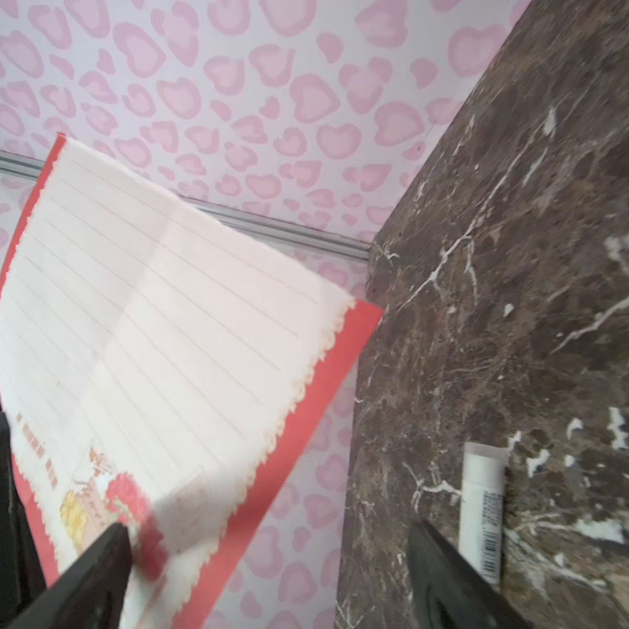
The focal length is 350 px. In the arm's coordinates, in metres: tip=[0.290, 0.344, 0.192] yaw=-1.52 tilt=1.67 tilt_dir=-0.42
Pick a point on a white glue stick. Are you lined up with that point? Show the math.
White glue stick: at (484, 511)
Where the gripper would land, going straight down: (261, 517)
Offset right in the image ≈ -0.037 m (as if seen from straight overhead; perspective puts the point's pixel right of the landing spot)
Offset up in the image ≈ 0.146 m
Image right, in the arm's axes = (cos(yaw), sin(yaw)) = (cos(-1.52), sin(-1.52)) = (0.051, -0.999)
Image up, in the arm's axes = (-sin(yaw), cos(yaw)) = (0.999, 0.051)
Move = offset right × image right + offset up × image up = -0.037 × (0.051, -0.999) + 0.146 × (0.999, 0.051) = (0.144, 0.044) m
New position = tip + move = (0.290, 0.344) + (0.144, 0.044) = (0.434, 0.388) m
Length of the move = √(0.144² + 0.044²) = 0.151 m
Lined up (within 0.02 m)? 0.151 ≥ 0.02, so no
